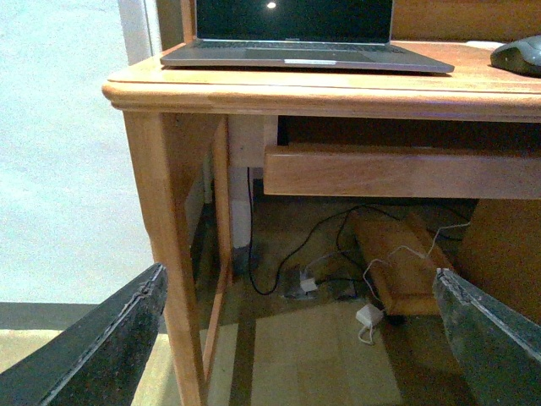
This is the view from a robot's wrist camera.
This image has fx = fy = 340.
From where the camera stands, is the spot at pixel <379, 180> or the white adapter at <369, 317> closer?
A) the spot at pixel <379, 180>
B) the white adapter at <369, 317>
A)
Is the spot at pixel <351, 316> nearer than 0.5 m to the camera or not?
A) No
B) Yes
A)
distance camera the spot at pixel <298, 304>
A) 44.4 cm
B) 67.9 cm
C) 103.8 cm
C)
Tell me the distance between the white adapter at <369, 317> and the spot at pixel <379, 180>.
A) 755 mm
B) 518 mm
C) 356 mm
A)
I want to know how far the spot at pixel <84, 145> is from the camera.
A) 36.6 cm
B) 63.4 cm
B)
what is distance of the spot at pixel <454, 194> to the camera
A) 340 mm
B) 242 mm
A)
